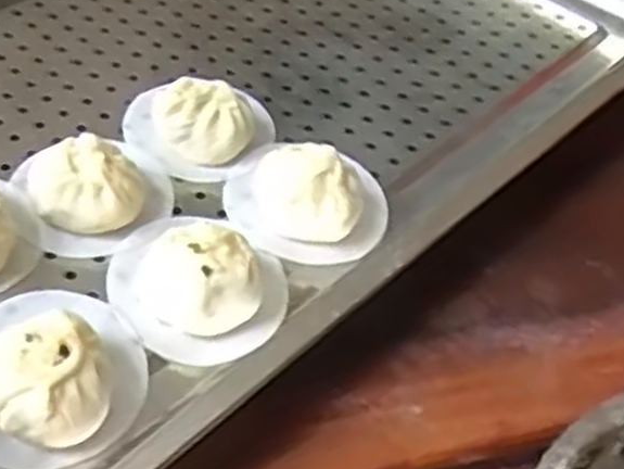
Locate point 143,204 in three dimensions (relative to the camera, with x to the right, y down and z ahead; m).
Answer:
(-0.085, -0.015, 0.434)

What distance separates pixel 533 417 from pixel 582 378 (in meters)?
0.03

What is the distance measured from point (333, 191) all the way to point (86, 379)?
0.16 meters

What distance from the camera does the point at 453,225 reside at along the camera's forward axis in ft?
1.38

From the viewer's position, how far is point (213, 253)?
1.290ft

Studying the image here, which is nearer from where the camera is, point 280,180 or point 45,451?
point 45,451

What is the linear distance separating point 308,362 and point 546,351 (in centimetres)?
11.5

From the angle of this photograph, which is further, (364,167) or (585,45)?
(585,45)

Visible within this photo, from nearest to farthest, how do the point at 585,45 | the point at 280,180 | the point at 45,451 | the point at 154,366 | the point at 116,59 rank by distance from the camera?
the point at 45,451
the point at 154,366
the point at 280,180
the point at 116,59
the point at 585,45

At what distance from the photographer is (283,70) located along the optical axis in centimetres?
54.5

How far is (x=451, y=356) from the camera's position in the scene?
430 millimetres

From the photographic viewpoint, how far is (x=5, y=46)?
1.690 ft

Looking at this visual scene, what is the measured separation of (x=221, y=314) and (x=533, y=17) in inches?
13.47

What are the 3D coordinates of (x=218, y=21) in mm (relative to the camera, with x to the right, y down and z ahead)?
(-62, -143, 571)

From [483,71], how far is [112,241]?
0.27 m

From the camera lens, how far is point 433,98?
0.55 metres

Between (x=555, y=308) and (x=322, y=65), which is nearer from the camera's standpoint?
(x=555, y=308)

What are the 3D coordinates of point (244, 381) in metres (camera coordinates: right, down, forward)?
(-0.027, 0.057, 0.345)

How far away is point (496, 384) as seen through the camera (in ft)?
1.39

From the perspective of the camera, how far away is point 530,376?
429 mm

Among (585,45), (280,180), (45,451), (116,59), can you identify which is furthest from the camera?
(585,45)

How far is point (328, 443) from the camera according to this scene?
390 mm

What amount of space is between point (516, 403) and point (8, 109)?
310 mm
